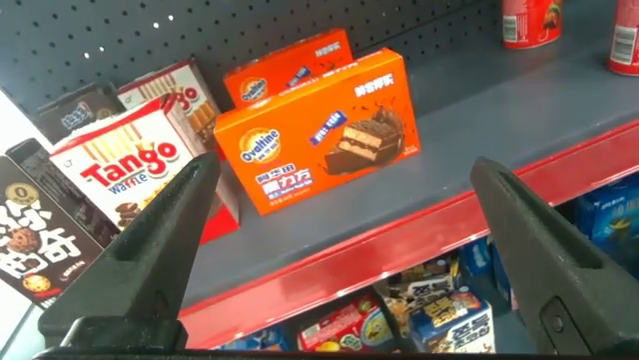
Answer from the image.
Q: Is the point at (354, 327) or is the orange cake box near (319, 130) the farther one from the camera?
A: the point at (354, 327)
Q: The red-and-white wafer box near (131, 164): less than 10 centimeters from camera? Answer yes or no.
A: no
Q: I'm checking: the point at (596, 173) further than 40 centimeters from the camera? Answer yes or no.
A: no
Q: does the point at (259, 256) sit further than 20 centimeters away from the lens
Answer yes or no.
A: yes
Q: What's the camera depth reading for the point at (412, 48)? I need it in centimetres. Roughly is fine.
A: 51 centimeters
Q: I'd like the distance from the camera to the point at (273, 161). I need it in centimetres. Roughly is fine.
A: 30 centimeters
Q: What distance separates the point at (326, 130) from the camera? I need it in centimetres. Roughly is fine.
A: 30 centimeters
Q: Based on this photo, what's the distance between the red-and-white wafer box near (131, 164) and the point at (259, 256)? I need it in centimetres. Roughly is fine.
A: 13 centimeters
